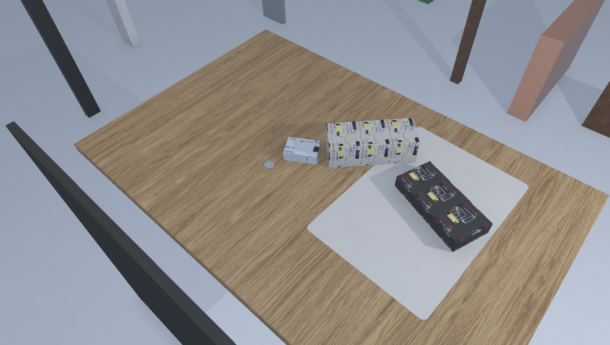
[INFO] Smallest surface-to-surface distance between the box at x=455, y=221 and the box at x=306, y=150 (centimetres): 19.1
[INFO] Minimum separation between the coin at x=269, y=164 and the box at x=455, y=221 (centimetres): 29.1
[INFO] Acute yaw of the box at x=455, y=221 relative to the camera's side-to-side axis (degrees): 62
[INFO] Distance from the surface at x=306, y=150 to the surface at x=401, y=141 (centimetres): 22.4
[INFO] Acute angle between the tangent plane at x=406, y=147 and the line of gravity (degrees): 0
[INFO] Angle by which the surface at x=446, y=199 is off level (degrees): 0
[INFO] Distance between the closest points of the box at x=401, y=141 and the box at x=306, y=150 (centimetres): 1.3
